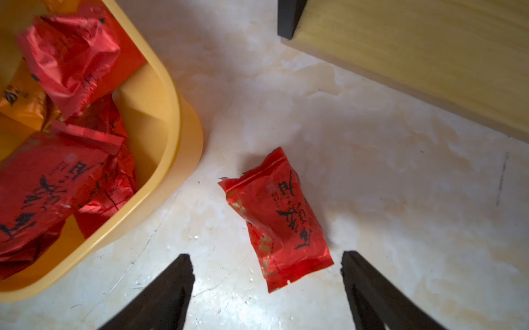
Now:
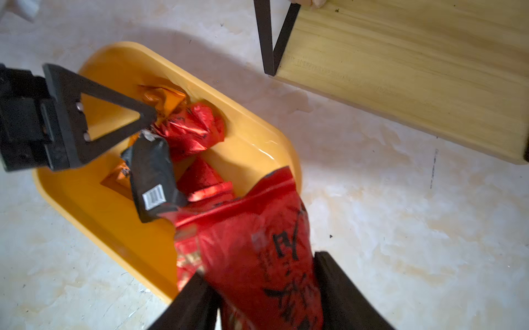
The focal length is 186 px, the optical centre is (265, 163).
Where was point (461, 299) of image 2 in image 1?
out of view
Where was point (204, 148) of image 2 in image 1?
moved
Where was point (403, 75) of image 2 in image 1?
[471, 48]
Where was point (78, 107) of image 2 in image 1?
moved
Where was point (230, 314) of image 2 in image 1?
moved
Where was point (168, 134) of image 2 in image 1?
moved
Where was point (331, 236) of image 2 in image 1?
hidden
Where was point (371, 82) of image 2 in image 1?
[425, 55]
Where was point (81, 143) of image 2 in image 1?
moved
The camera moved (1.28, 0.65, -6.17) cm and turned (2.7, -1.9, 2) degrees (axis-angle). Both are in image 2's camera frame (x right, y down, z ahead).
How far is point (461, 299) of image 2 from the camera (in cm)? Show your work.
Match in image 1: out of view, so can't triangulate
Depth by eye ≈ 19.1 cm
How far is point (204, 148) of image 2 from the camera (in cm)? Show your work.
Match in image 1: it moved, so can't triangulate
Depth by eye ≈ 19.9 cm
